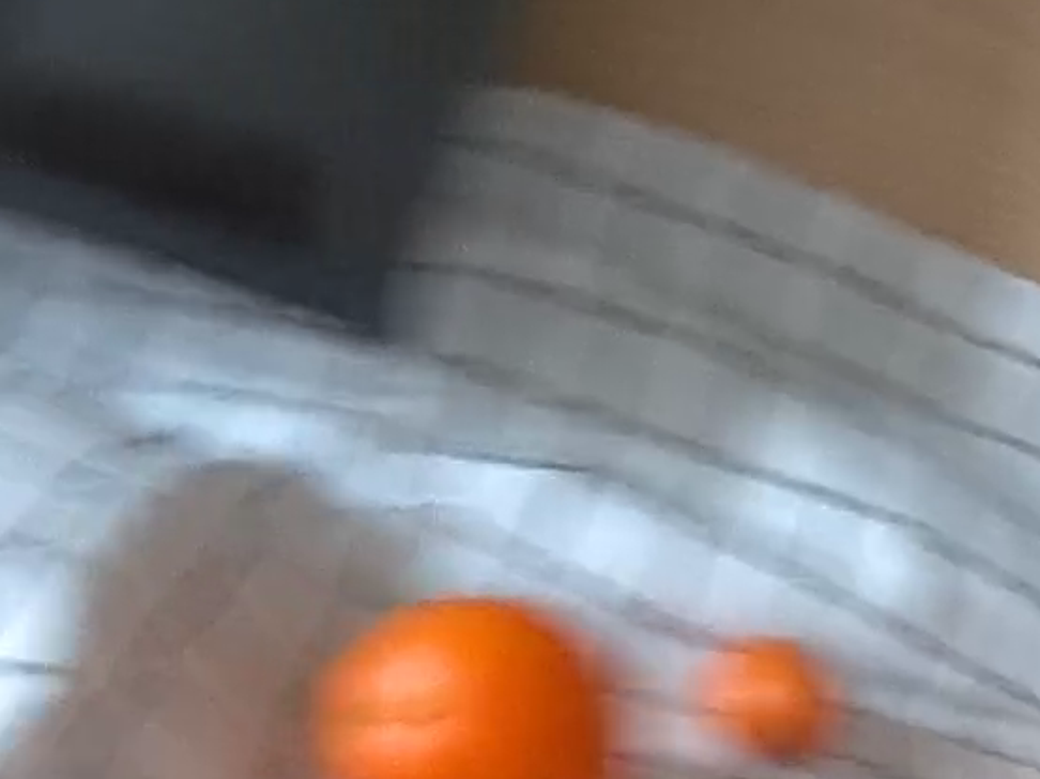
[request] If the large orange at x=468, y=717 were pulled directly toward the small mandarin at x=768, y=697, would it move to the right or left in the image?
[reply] Right
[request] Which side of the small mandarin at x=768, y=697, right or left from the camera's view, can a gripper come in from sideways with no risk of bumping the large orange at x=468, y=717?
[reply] Right
